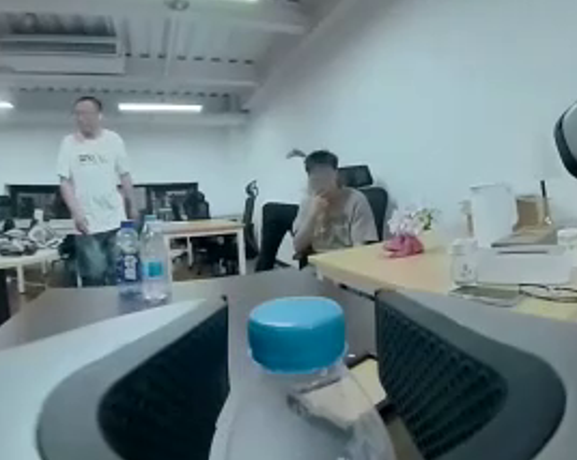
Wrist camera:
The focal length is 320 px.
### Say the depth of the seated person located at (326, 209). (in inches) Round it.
roughly 83 in

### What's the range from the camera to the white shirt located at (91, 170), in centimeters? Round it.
roughly 214 cm

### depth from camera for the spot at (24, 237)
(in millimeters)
roughly 1665 mm

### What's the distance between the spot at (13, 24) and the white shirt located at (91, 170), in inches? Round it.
roughly 96 in

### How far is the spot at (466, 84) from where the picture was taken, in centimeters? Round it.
roughly 160 cm

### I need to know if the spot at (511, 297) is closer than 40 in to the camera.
yes

